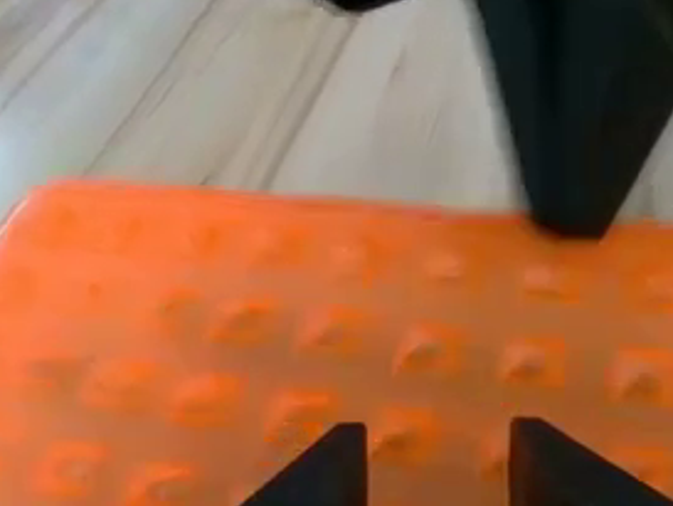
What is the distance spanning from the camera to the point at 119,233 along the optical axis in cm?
17.4

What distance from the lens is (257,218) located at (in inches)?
6.84

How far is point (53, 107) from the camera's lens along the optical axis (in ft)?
1.086

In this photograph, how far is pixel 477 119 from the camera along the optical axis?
0.877 ft

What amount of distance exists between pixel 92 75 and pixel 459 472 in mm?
270

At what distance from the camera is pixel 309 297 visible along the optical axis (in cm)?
15.7

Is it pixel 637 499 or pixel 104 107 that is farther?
pixel 104 107

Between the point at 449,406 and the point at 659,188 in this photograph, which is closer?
the point at 449,406

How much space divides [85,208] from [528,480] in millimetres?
125

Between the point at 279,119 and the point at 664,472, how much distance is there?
20.2 cm

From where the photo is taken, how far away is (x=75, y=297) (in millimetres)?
161

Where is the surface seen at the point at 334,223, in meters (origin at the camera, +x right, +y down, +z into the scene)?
(0.000, -0.006, 0.170)

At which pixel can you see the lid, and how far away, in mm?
(523, 364), 140 mm

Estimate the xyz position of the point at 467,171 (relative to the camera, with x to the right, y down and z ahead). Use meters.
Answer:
(0.041, -0.025, 0.251)

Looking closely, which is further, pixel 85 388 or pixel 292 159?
pixel 292 159

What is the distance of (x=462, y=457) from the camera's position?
0.423 feet

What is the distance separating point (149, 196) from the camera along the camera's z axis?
0.595 feet
